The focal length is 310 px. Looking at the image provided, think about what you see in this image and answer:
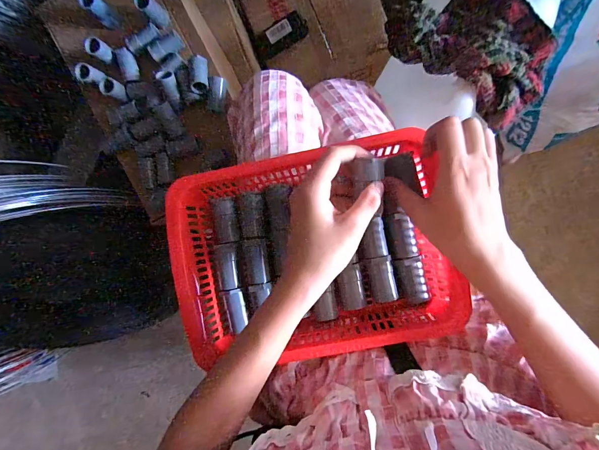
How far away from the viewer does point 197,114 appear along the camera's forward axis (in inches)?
20.55

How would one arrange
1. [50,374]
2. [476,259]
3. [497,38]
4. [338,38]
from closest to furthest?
[476,259] → [497,38] → [338,38] → [50,374]

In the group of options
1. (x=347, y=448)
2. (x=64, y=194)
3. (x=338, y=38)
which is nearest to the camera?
(x=347, y=448)

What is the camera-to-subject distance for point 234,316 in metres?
0.35

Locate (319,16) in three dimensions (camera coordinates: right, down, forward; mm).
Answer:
(41, -436, 666)

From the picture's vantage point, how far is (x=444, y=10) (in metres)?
0.46

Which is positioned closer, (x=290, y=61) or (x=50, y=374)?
(x=290, y=61)

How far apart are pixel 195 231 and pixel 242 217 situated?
52 millimetres

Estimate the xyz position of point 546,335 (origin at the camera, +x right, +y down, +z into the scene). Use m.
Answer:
(0.198, 0.089, 0.246)

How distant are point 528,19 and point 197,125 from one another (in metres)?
0.48

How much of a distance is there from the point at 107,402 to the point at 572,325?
1422mm

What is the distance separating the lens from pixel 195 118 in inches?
20.65

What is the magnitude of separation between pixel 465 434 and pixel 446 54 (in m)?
0.42

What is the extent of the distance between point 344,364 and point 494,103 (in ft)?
1.23

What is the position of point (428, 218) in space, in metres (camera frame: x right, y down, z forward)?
(0.114, -0.006, 0.276)

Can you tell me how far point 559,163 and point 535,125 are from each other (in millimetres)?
200

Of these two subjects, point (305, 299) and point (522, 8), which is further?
point (522, 8)

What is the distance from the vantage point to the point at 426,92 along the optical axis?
0.48m

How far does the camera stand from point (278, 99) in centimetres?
37.9

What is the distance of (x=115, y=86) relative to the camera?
51.7cm

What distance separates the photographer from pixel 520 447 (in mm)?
186

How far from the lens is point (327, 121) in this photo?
1.354 ft

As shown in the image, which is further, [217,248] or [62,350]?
[62,350]
